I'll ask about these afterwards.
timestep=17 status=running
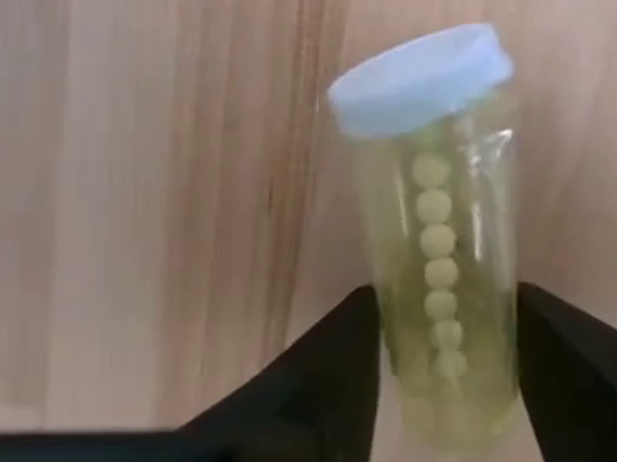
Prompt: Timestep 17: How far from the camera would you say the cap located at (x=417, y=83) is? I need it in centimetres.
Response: 8.5

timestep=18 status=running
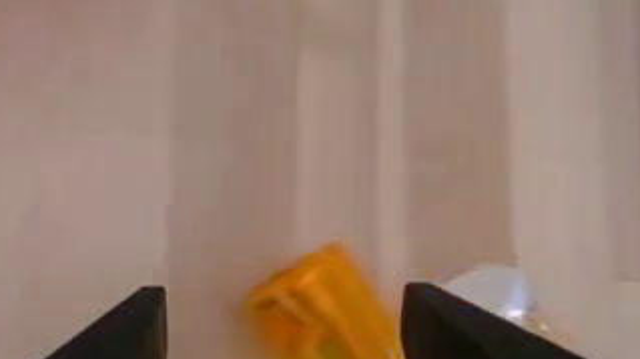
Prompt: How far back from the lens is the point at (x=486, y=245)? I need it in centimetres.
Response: 26.2

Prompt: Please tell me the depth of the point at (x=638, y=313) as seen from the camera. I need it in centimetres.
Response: 28.4

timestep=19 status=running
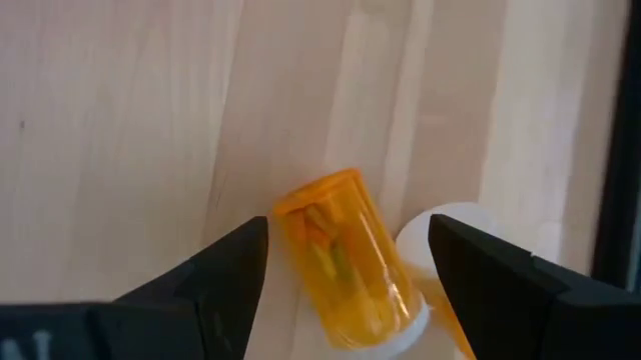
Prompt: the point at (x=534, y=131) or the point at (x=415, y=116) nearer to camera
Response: point at (x=415, y=116)

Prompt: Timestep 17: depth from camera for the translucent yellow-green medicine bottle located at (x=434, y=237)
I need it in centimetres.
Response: 9.2

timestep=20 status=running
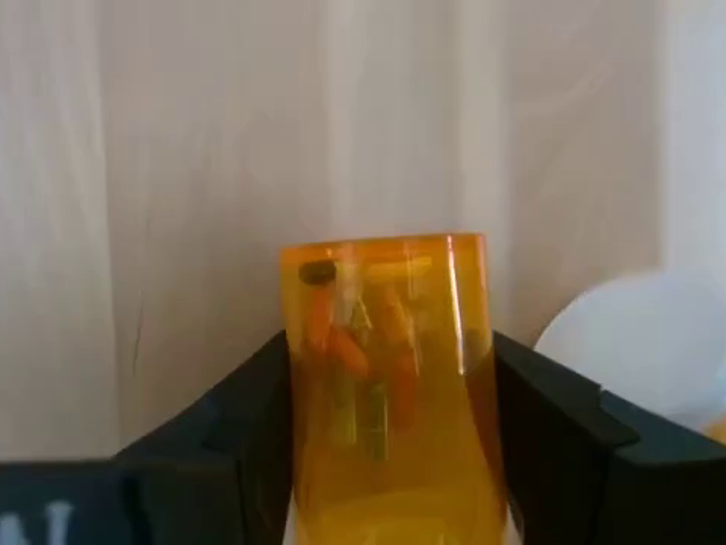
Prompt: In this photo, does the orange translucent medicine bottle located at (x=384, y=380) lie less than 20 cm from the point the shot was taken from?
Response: Yes.

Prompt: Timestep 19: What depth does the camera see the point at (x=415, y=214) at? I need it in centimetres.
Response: 16.1

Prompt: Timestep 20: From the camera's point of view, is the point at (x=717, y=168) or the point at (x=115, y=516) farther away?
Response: point at (x=717, y=168)

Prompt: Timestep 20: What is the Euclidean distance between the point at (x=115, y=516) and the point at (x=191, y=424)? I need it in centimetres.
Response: 3.0

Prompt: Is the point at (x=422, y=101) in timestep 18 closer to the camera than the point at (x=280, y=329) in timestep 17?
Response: No.

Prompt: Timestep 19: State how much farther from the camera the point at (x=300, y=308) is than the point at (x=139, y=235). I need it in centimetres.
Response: 2.2

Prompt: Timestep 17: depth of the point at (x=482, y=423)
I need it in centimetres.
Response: 10.2

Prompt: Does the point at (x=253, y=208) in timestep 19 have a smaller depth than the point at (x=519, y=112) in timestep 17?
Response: No.

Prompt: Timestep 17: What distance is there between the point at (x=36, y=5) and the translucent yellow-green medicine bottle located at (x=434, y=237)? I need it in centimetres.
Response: 7.4

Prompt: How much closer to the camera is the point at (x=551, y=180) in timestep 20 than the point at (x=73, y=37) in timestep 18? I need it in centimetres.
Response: 9.9

